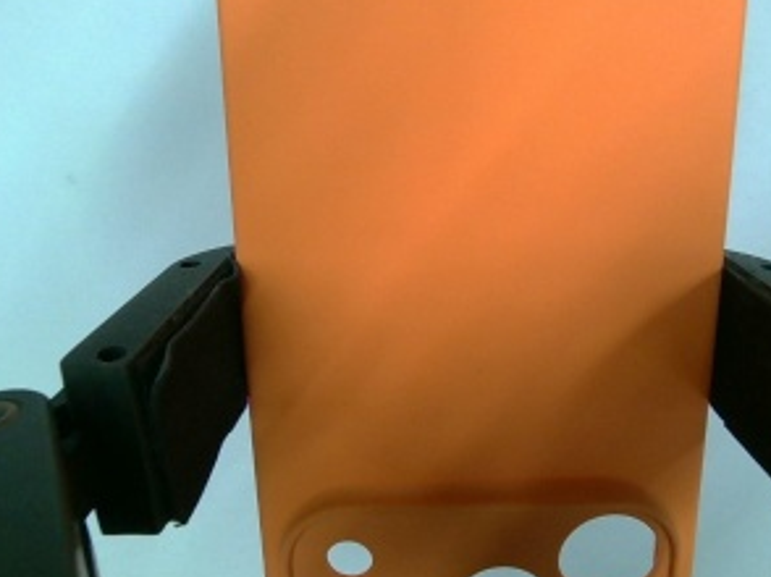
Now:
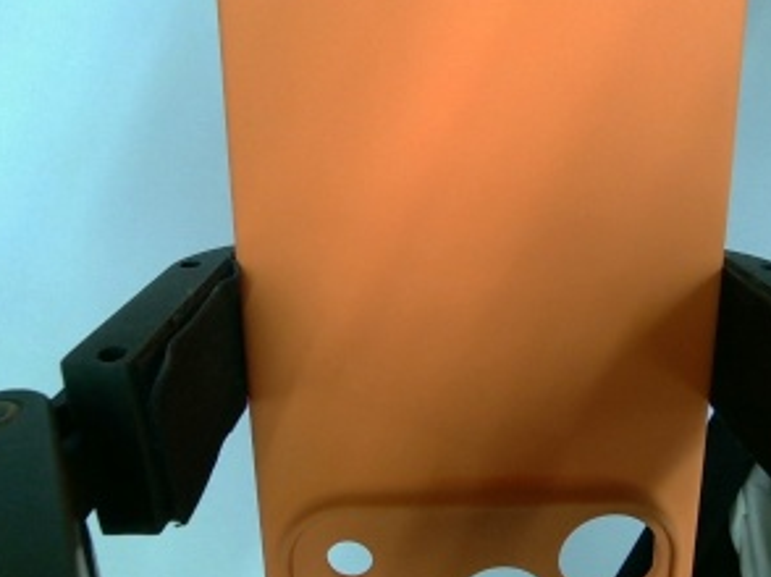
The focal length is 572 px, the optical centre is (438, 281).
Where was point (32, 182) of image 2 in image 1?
out of view
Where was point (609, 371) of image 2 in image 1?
moved
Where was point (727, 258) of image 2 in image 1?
on the gripper
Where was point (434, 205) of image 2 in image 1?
moved
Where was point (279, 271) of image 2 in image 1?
moved
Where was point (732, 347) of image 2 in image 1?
on the gripper
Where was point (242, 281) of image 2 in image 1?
on the gripper
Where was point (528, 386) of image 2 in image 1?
moved
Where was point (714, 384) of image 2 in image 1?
on the gripper
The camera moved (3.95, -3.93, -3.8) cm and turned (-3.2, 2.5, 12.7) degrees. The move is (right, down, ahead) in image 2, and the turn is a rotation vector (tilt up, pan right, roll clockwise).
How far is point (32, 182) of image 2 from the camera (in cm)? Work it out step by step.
Same point in image 1: out of view, so can't triangulate
Estimated depth ≈ 20.0 cm
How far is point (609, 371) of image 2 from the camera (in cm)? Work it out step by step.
Same point in image 1: it moved, so can't triangulate
Estimated depth ≈ 8.4 cm
